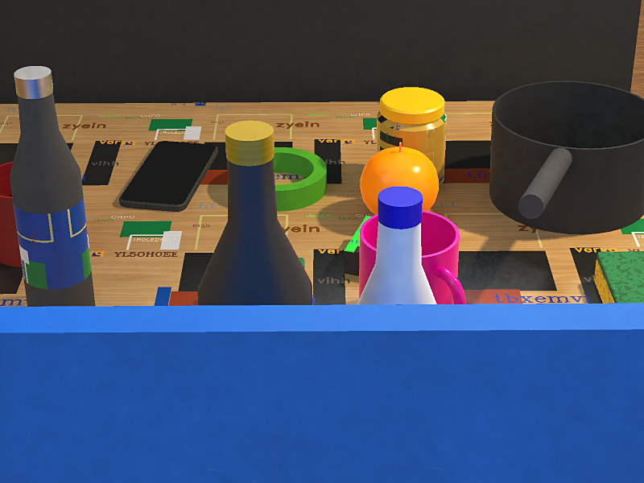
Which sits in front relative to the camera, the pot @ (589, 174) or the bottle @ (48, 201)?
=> The bottle.
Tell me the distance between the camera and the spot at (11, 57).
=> Estimated at 5.2 feet.
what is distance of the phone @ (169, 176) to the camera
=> That's 4.6 feet.
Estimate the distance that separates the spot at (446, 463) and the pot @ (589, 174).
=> Just about 2.4 feet.
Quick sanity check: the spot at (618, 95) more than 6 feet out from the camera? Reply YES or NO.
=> NO.
